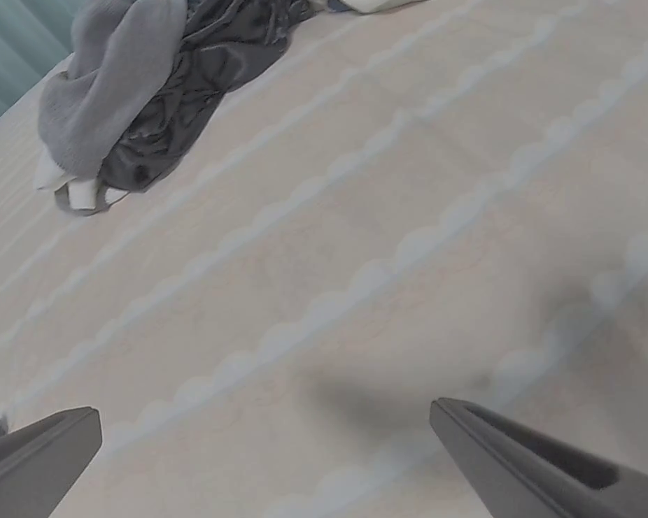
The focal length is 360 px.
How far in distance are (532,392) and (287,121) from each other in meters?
0.237

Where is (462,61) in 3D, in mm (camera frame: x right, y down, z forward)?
(105, -140, 240)

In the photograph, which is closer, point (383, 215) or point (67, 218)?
point (383, 215)

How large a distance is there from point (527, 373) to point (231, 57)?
0.334 meters

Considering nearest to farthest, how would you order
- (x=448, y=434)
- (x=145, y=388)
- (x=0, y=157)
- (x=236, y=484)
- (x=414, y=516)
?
(x=448, y=434) < (x=414, y=516) < (x=236, y=484) < (x=145, y=388) < (x=0, y=157)

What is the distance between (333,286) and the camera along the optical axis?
7.51 inches

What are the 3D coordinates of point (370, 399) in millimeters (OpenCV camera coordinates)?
(22, 62, 158)

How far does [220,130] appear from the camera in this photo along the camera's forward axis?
298 millimetres

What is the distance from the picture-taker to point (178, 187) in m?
0.277

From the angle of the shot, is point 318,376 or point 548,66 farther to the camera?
point 548,66

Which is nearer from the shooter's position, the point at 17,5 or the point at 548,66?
the point at 548,66

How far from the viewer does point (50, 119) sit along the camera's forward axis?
0.231 metres

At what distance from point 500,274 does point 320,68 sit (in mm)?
229

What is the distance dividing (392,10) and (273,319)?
0.305 meters

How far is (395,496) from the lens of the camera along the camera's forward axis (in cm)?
13.5

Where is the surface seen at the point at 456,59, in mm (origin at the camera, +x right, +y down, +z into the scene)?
(102, -143, 243)

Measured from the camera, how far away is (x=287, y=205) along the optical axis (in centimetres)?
22.8

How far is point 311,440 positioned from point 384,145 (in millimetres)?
174

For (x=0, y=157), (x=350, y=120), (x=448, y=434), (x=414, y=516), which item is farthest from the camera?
(x=0, y=157)

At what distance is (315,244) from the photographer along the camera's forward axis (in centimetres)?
20.7

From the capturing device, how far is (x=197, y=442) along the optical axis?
16.9cm

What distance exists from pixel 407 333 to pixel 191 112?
26.7 cm

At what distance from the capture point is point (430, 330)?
16.5 centimetres
